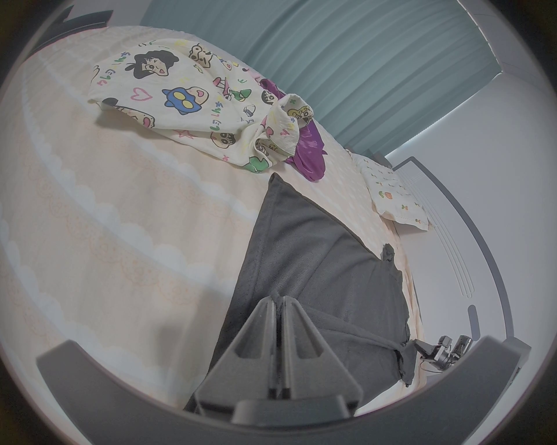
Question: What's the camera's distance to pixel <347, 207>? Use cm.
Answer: 37.5

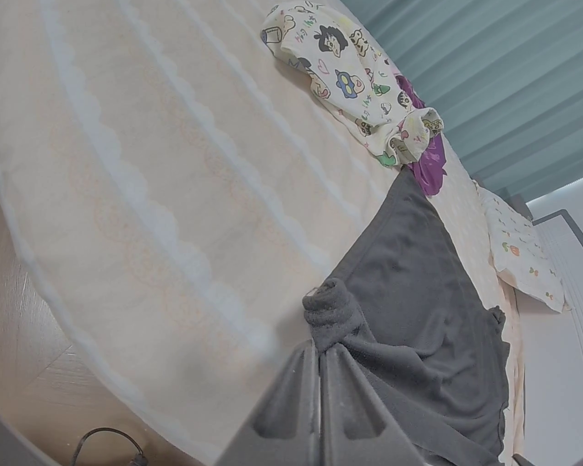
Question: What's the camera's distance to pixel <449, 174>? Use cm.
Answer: 67.7

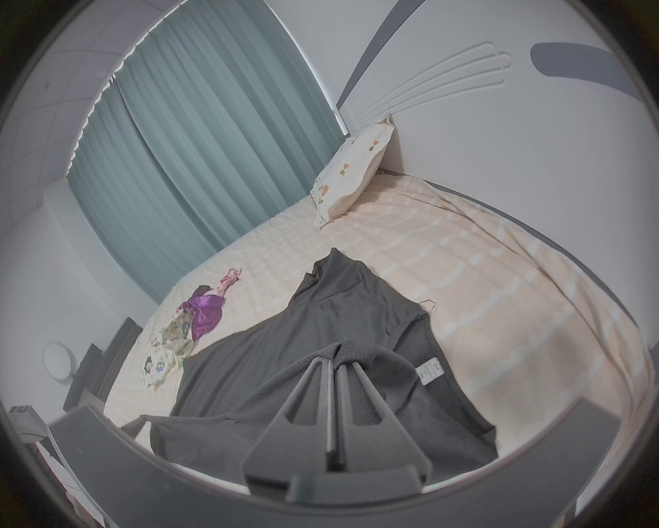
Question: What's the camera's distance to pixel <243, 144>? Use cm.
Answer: 120.8

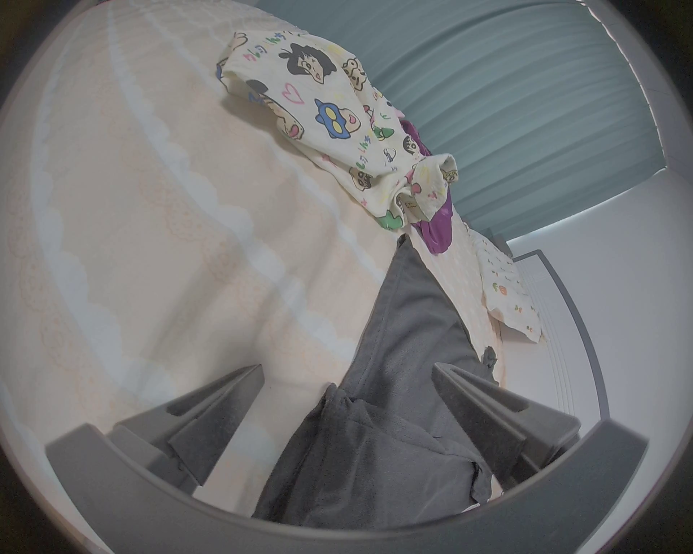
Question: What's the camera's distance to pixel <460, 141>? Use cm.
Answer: 101.2

